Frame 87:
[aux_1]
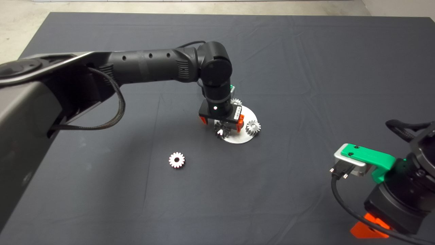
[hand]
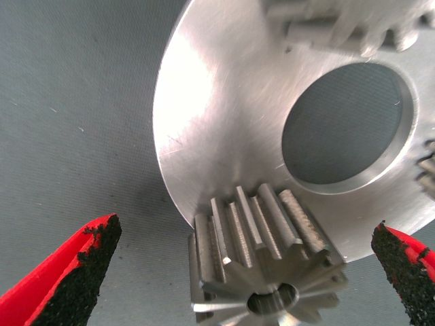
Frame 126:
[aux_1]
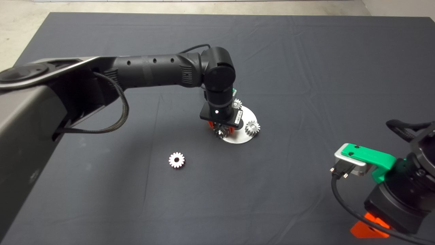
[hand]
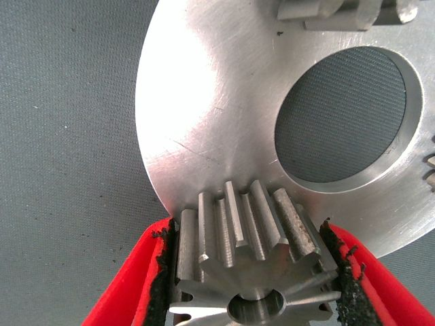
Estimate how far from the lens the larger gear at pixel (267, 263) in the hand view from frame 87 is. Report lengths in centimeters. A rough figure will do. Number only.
8
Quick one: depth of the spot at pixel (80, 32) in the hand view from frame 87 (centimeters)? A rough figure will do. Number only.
8
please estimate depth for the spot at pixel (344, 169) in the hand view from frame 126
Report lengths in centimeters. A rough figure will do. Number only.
10
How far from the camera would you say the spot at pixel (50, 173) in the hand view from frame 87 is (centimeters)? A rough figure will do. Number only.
10
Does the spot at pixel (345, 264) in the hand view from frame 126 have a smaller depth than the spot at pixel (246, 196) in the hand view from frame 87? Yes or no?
Yes.
